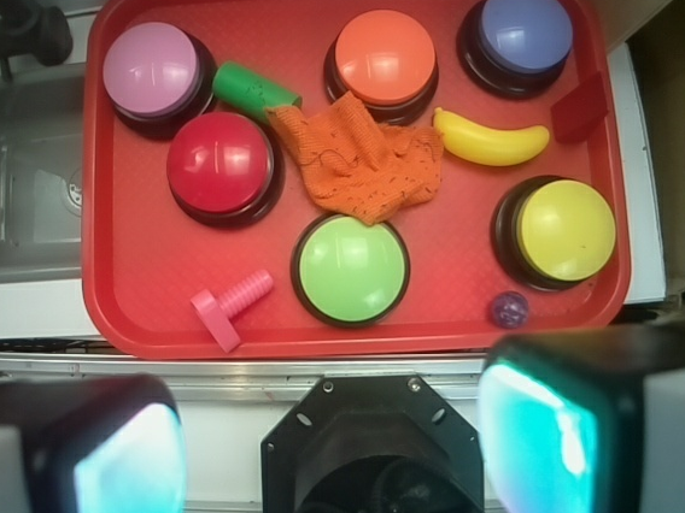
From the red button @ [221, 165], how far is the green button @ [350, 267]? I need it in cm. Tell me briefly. That's roughly 11.0 cm.
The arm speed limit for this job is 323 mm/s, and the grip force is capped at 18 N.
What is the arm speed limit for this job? 323 mm/s.
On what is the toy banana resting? The toy banana is resting on a red tray.
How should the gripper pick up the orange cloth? Pinch a raised fold and lift gently.
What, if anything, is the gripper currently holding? Nothing.
